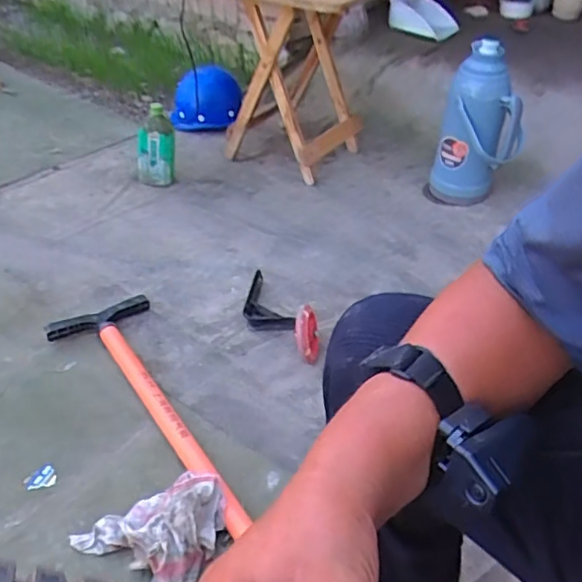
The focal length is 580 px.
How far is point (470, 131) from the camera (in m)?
1.347
